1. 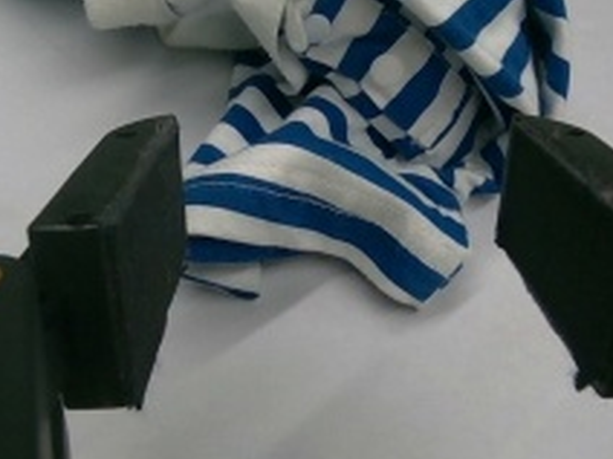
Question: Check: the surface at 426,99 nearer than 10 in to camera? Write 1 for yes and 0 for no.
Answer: 1

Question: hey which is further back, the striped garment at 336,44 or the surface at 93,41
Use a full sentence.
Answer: Of the striped garment at 336,44 and the surface at 93,41, the one farther from the camera is the surface at 93,41.

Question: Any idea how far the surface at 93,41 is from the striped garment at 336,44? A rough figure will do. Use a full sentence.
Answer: The Euclidean distance from the surface at 93,41 to the striped garment at 336,44 measures 4 in.

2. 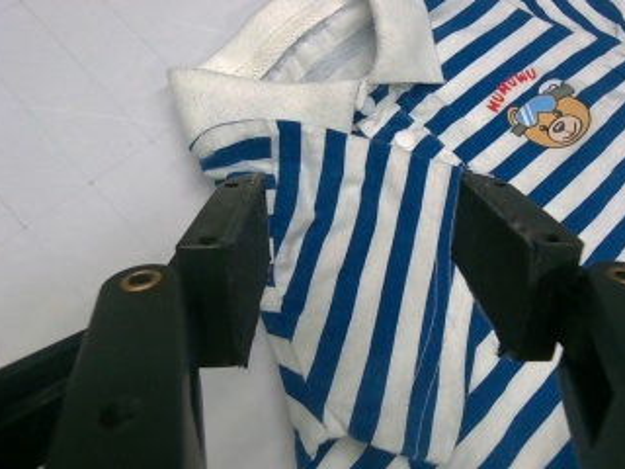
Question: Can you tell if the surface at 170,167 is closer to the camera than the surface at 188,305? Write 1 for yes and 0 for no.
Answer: 0

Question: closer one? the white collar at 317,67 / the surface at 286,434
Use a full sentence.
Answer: Of the two, the white collar at 317,67 and the surface at 286,434, the one nearest the camera is the surface at 286,434.

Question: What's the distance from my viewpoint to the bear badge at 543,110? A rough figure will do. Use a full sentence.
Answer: The bear badge at 543,110 has a depth from the camera of 8 in.

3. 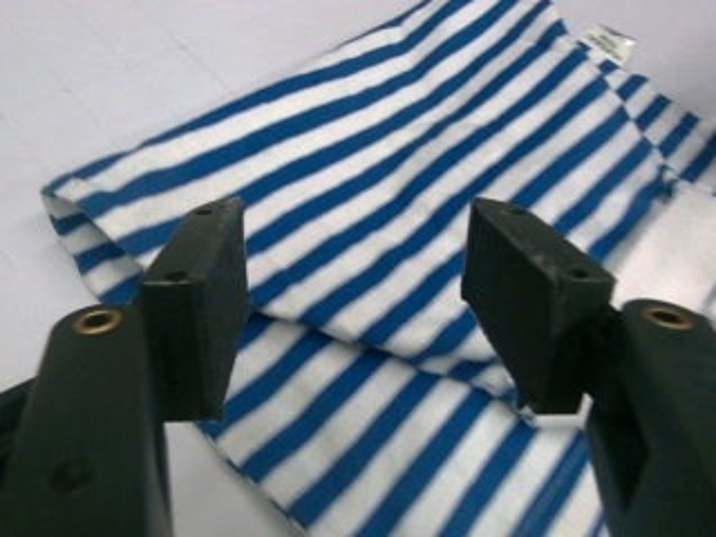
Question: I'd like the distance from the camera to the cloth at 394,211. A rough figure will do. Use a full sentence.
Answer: The distance from the camera to the cloth at 394,211 is 8 in.

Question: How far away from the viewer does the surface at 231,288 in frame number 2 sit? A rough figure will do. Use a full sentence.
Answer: The camera's distance to the surface at 231,288 in frame number 2 comes out to 3 in.

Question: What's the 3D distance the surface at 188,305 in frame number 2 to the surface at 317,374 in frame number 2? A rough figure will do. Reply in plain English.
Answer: Straight-line distance, the surface at 188,305 in frame number 2 to the surface at 317,374 in frame number 2: 3 in.

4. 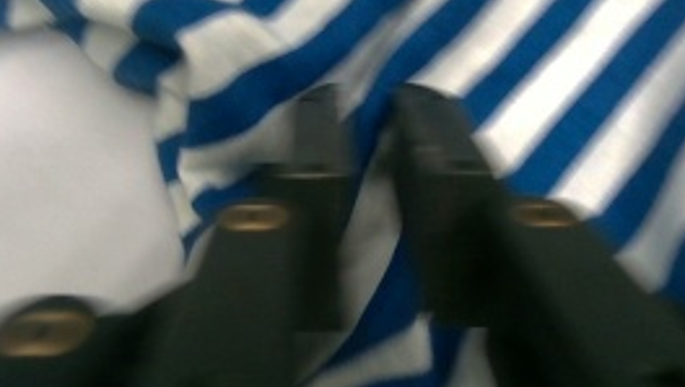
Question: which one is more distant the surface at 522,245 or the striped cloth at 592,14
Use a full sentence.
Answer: Seen from the camera, of the surface at 522,245 and the striped cloth at 592,14 the further one is the striped cloth at 592,14.

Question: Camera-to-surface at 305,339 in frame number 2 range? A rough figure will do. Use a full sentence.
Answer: The surface at 305,339 in frame number 2 appears at a camera distance of 6 in.

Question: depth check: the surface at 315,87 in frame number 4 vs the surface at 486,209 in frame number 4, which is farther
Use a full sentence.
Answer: Of the two, the surface at 315,87 in frame number 4 and the surface at 486,209 in frame number 4, the farther is the surface at 315,87 in frame number 4.

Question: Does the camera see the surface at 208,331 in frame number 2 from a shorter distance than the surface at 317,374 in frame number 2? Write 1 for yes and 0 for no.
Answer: 1

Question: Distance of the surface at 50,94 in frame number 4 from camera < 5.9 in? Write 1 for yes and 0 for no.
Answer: 1

